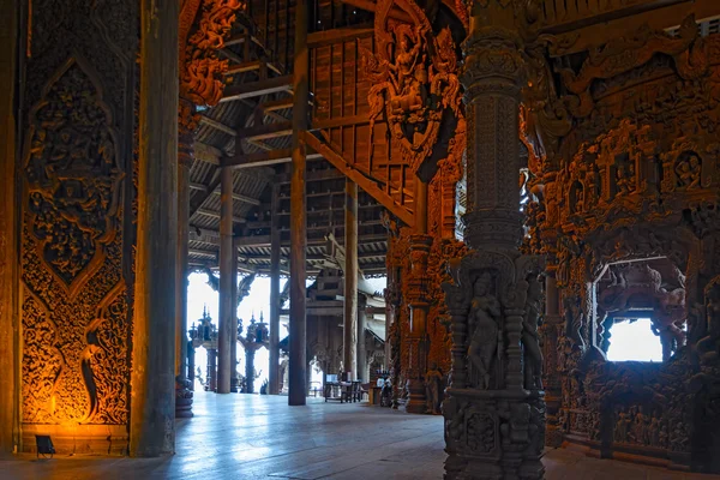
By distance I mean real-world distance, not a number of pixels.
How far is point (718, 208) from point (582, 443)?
10.4 ft

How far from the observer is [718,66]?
8094mm

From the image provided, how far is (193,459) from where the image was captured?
7902mm

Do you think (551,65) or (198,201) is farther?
(198,201)

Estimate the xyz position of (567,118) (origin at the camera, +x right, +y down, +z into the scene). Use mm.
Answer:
(2572, -1513, 9695)

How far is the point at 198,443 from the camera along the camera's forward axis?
9.23 meters

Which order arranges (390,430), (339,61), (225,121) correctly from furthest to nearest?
(225,121), (339,61), (390,430)

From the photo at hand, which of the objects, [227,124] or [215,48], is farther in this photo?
[227,124]

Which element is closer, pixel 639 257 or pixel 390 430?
pixel 639 257

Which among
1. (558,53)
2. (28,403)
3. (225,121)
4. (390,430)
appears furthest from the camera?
(225,121)

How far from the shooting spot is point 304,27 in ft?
58.4

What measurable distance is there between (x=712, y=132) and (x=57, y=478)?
709 cm

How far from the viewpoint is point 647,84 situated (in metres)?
8.91

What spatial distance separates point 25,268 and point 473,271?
484 cm

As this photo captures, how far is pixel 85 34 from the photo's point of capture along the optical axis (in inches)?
334

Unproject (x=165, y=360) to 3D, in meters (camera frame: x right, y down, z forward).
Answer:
(-2.00, 1.24, 8.02)

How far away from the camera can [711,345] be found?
795 cm

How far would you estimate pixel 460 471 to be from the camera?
6.16m

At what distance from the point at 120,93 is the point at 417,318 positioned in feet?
28.5

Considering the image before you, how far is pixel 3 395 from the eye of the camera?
805 centimetres

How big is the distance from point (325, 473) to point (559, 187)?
490 centimetres

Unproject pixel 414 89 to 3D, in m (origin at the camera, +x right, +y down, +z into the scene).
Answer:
(1.09, -3.00, 15.55)

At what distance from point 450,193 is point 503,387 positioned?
31.8 ft
